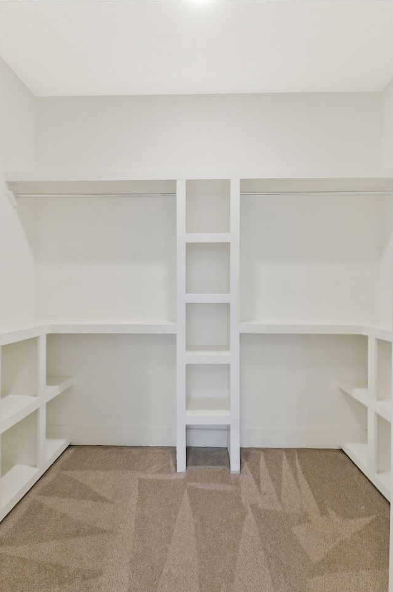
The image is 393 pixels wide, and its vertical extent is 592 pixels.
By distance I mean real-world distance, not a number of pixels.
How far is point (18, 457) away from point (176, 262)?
1.55 metres

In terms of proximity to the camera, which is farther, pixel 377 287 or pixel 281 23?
pixel 377 287

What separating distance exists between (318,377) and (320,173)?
141cm

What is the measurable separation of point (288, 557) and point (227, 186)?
79.0 inches

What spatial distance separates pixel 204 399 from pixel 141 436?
558 mm

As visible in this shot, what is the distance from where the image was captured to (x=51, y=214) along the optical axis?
8.22 ft

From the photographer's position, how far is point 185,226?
2.19 metres

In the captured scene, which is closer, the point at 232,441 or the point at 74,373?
the point at 232,441

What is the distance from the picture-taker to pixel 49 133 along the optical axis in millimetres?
2457

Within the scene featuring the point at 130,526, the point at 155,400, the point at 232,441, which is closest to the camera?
the point at 130,526

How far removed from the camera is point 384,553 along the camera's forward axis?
1.47m

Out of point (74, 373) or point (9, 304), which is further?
point (74, 373)

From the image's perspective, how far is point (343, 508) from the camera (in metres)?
1.78

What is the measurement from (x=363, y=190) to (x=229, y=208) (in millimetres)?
895

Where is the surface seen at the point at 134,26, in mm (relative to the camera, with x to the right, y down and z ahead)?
(-326, -1414, 1802)

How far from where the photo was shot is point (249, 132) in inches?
95.4

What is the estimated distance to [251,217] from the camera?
2464 mm

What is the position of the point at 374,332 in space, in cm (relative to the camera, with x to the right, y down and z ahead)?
(105, 22, 202)

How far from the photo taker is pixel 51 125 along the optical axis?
2453 mm

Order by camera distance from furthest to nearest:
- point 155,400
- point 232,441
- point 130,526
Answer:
point 155,400 → point 232,441 → point 130,526

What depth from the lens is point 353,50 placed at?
1.98 meters

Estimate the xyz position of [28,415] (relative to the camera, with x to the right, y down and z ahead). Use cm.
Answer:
(-106, 76, 216)

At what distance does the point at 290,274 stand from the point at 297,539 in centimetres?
158
